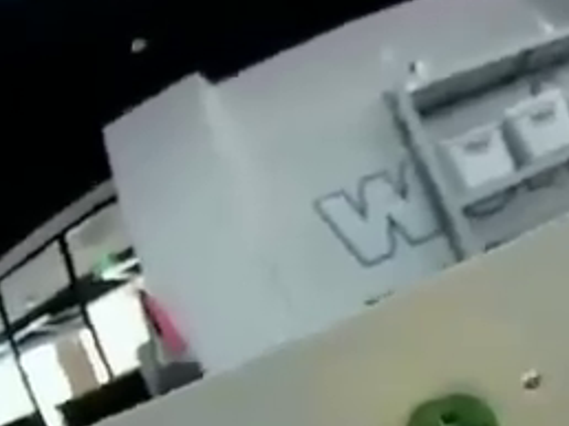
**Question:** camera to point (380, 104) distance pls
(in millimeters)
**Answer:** 2587 mm

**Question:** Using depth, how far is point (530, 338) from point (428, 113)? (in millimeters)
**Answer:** 2405 mm

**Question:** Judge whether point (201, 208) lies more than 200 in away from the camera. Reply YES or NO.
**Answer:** NO

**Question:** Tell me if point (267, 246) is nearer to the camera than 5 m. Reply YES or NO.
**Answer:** YES

